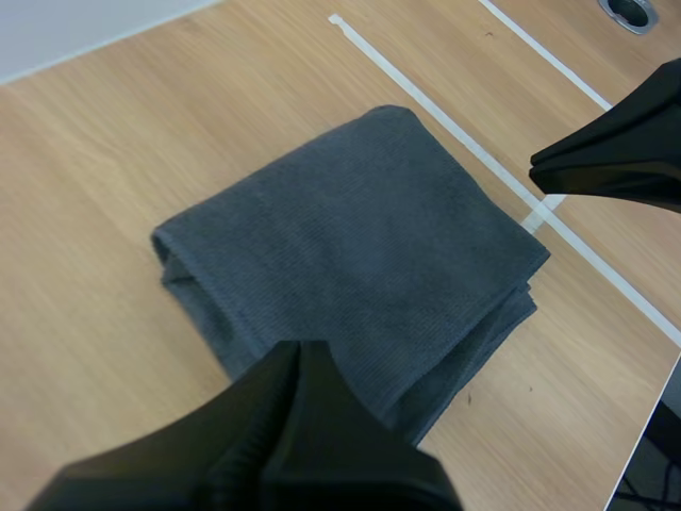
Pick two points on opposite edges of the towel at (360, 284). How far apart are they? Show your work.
Physical span ≈ 18.7 cm
Opposite edges: (252, 175), (462, 388)
Apparent span = sqrt((462 - 252)^2 + (388 - 175)^2) = 299 px
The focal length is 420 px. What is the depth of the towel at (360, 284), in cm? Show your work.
Depth = focal length * physical span / apparent span = 420 * 18.7 / 299 = 26.3 cm
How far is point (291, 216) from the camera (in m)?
0.259
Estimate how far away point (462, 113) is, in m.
0.379
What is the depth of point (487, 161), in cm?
35.9
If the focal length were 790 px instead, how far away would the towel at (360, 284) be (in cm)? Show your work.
Depth = focal length * physical span / apparent span = 790 * 18.7 / 299 = 49.4 cm
